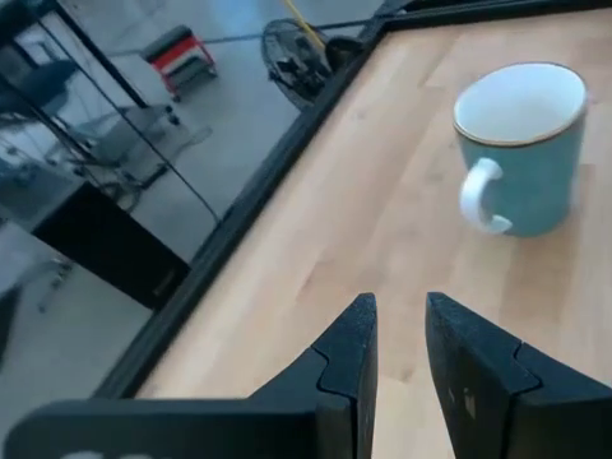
how far in front of the tool tip is the teal mug, along the approach
I need it in centimetres. Answer in JSON. Answer: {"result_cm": 20.1}
By how much, and which way, is the teal mug off to the side of the gripper (centimetres)? Answer in JSON. Positive means right. Answer: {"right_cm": 10.0}
